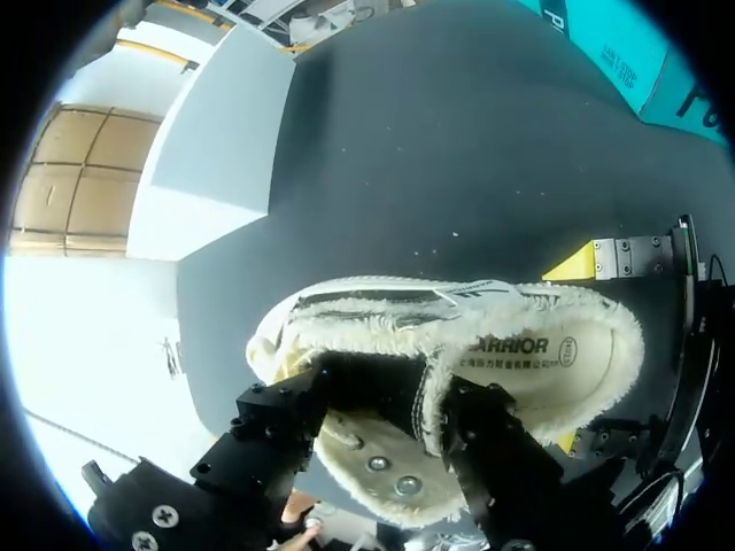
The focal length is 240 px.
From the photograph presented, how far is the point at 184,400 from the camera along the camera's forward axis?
82.4cm

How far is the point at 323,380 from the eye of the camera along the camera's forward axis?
99 millimetres

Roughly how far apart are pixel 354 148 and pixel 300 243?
10.3 centimetres

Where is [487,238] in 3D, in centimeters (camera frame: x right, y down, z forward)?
(7.4, -2.9, 14.5)

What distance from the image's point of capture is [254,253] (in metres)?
0.256

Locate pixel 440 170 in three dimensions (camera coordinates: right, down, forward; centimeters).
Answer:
(4.9, -8.3, 16.1)

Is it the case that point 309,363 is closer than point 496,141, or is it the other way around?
point 309,363

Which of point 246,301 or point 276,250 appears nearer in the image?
point 276,250

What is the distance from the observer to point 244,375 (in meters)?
0.269

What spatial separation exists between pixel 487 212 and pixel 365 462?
159 millimetres

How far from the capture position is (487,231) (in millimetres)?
145

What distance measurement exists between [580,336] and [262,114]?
0.373 metres

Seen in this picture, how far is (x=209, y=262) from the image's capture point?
0.319 m

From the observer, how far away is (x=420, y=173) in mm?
168

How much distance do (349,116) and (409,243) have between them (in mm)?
151

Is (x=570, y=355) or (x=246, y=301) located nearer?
(x=570, y=355)

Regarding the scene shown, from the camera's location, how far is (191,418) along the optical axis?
0.929 meters
